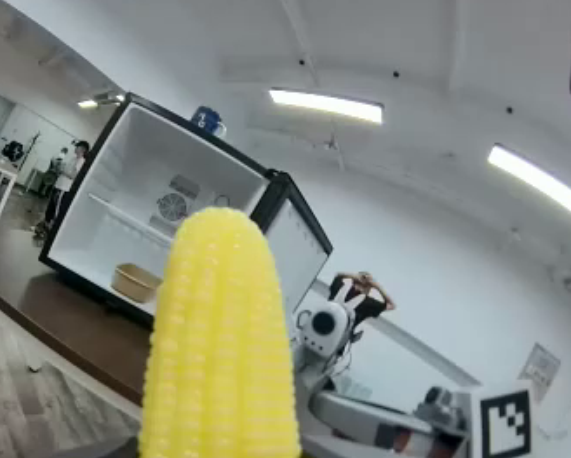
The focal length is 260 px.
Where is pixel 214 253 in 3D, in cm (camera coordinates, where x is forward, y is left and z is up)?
(10.5, 2.8, -0.9)

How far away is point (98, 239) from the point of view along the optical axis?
2.255ft

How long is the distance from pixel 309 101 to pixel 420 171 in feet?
5.294

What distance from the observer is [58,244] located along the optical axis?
488 mm

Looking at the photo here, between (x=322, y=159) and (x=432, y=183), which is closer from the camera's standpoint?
(x=432, y=183)

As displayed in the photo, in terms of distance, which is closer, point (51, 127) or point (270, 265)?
point (270, 265)

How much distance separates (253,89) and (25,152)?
4044mm

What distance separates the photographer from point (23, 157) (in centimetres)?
334.6

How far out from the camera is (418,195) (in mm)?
3486

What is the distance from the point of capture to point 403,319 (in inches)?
110.96

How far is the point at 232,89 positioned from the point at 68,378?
3.897 m

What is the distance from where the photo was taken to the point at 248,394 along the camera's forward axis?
0.257 ft

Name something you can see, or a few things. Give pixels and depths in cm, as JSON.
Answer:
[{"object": "corn", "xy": [220, 439], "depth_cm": 6.6}]

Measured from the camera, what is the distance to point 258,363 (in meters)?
0.087

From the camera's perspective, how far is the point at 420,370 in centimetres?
246.6

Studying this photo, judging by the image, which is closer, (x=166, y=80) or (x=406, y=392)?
(x=406, y=392)

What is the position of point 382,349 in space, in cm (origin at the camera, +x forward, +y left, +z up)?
(263.6, -108.3, -120.4)

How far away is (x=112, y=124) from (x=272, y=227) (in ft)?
1.486
